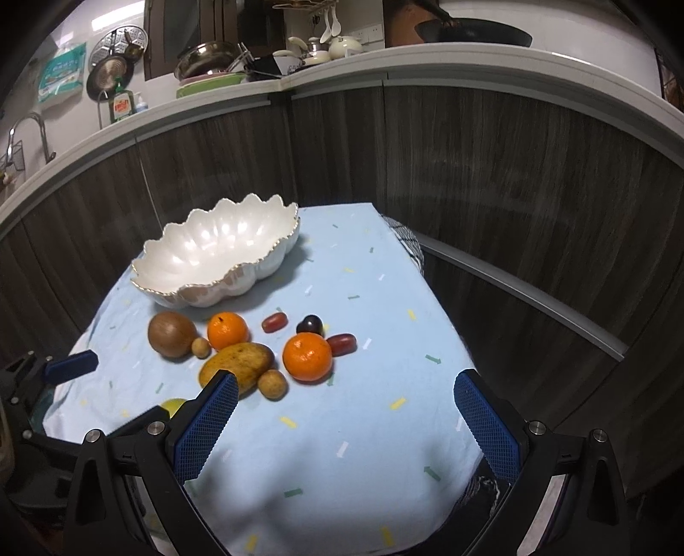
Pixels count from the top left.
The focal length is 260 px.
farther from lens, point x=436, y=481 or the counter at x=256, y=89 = counter at x=256, y=89
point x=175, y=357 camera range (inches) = 9.7
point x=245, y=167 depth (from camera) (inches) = 25.8
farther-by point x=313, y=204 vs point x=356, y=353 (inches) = 20.6
